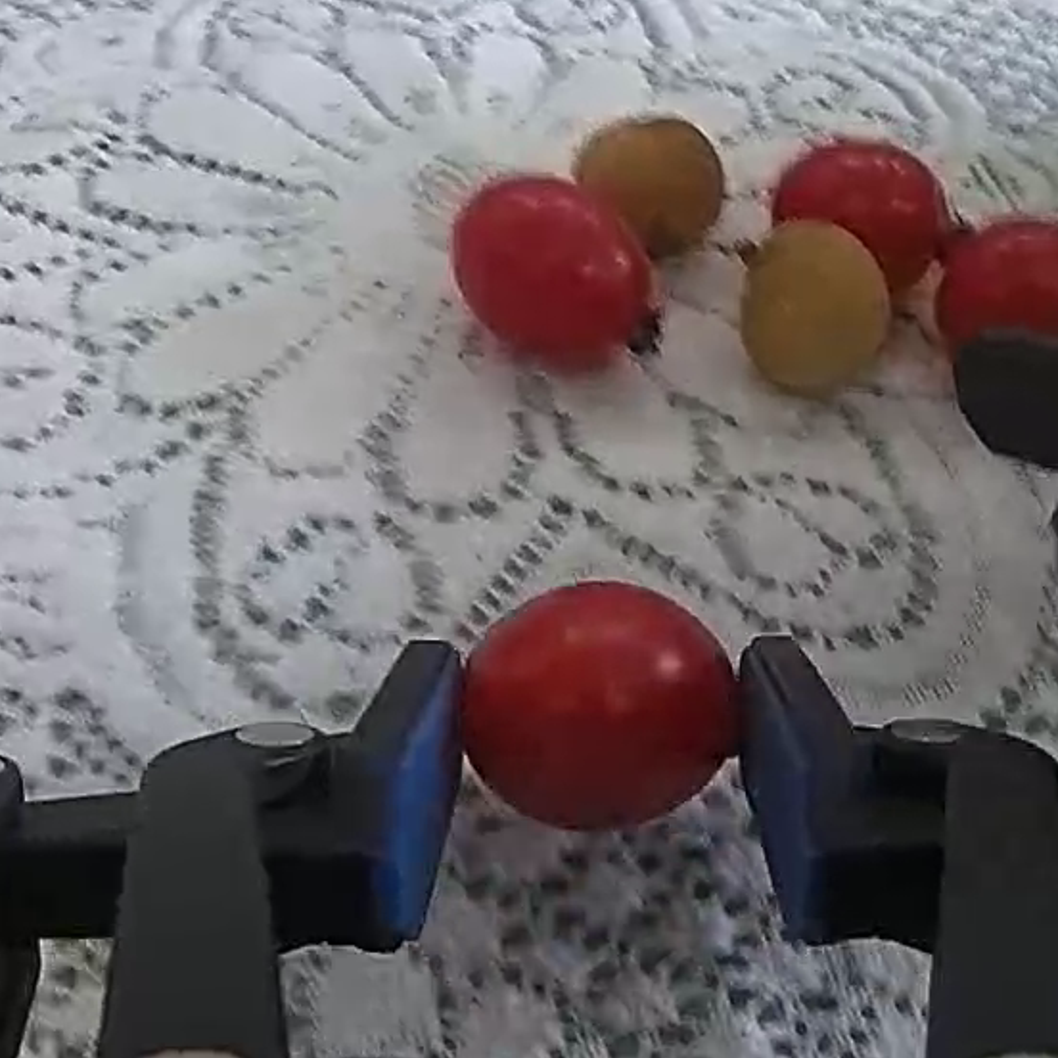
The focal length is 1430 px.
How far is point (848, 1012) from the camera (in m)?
0.151
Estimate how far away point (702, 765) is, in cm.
14.6
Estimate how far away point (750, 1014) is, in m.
0.150
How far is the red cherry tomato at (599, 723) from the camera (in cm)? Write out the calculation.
True size ~ 2.7 cm
Edge pixels: (599, 581), (599, 830)
Apparent size = 830 - 581 = 249 px
Depth = focal length * true size / apparent size = 1430 * 2.7 / 249 = 15.5 cm
